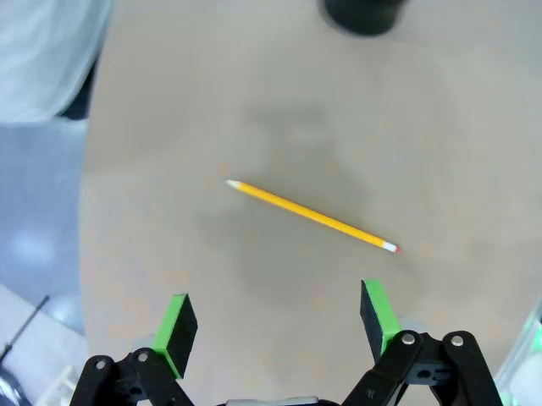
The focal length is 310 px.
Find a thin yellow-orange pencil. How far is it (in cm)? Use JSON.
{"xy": [312, 216], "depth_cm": 29.4}
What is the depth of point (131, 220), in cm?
32.8
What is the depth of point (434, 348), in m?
0.09
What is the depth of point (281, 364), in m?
0.34
